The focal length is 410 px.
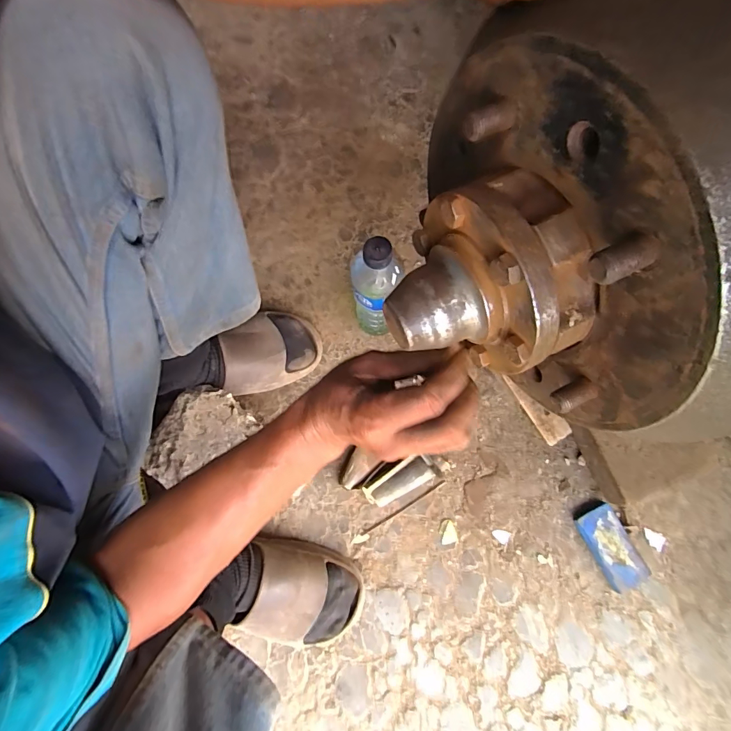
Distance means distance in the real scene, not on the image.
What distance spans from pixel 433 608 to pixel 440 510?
132mm

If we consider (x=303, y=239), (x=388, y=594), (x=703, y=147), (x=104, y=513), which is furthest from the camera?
(x=303, y=239)

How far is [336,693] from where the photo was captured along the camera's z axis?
560 millimetres

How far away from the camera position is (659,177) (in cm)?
15.1

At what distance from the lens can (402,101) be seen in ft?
2.562

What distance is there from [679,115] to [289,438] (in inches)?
11.42

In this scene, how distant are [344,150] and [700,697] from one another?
0.975 m

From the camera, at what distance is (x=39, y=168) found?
25.1 centimetres

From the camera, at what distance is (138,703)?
1.016 ft

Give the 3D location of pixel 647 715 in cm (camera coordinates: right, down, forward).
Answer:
(36.2, 45.0, 52.7)

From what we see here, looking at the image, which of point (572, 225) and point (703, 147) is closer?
point (703, 147)

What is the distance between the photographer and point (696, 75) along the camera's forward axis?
0.135 metres

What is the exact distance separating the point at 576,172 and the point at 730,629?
0.704 meters

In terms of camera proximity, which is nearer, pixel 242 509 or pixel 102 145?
pixel 102 145

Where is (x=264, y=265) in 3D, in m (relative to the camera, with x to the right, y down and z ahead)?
(-0.173, -0.171, 0.701)

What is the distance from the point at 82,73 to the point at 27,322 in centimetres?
19.2

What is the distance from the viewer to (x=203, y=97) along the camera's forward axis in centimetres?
27.9

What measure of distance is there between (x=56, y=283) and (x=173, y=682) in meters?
0.343

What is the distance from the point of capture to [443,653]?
1.830 feet

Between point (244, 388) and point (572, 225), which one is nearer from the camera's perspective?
point (572, 225)

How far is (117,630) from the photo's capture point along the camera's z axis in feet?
0.940

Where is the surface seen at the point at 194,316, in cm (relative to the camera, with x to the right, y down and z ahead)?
(-18.9, -5.4, 45.5)

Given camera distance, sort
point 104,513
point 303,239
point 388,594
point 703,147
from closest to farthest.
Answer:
point 703,147 < point 104,513 < point 388,594 < point 303,239
